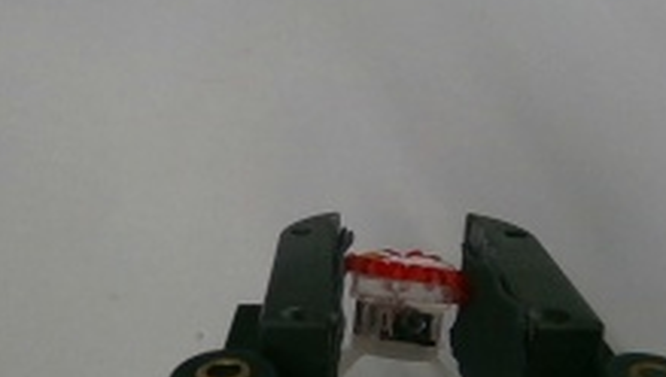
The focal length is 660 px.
1. Range to the spot at [366, 80]?
16.6 cm
2. Estimate the camera's range to the spot at [421, 16].
17.2 cm
3. Looking at this photo, is the spot at [439, 275] farther from the camera than the spot at [463, 177]?
No
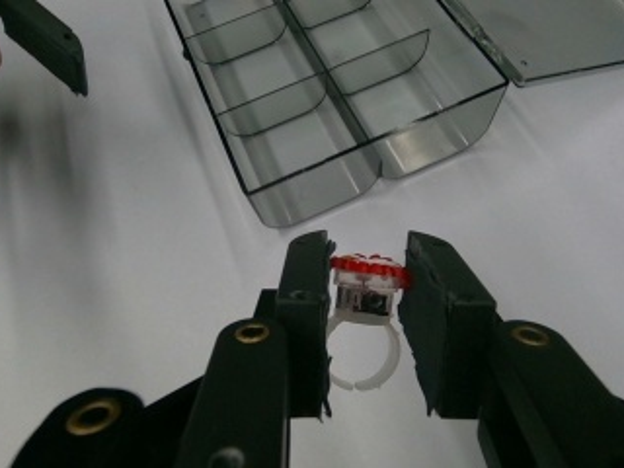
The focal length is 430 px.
4. Range to the organizer box located at [340, 108]?
23.6 cm
5. Estimate the camera's range to the spot at [78, 135].
25.4 cm
6. Looking at this photo, is the spot at [373, 357] farther from the camera than the spot at [525, 102]?
No
